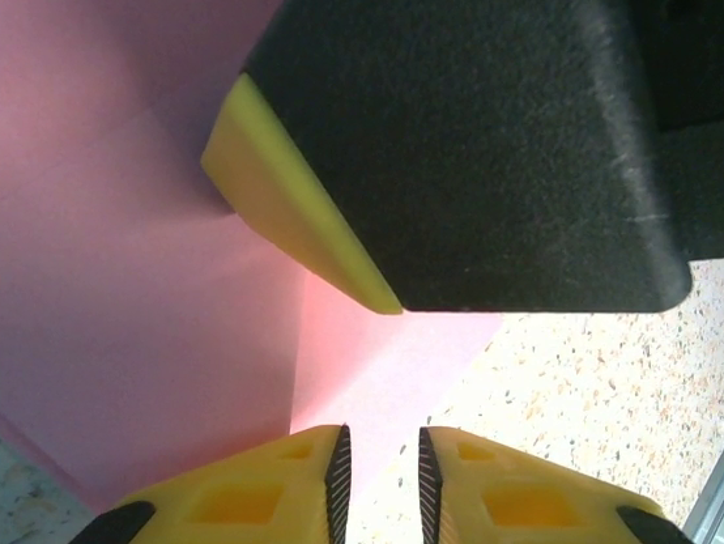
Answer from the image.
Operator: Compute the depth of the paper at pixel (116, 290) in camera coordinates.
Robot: Roughly 8.4cm.
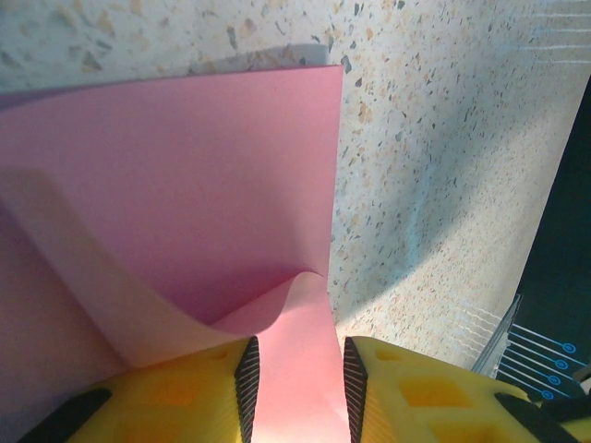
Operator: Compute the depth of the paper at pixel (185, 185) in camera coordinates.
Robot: Roughly 6.6cm.
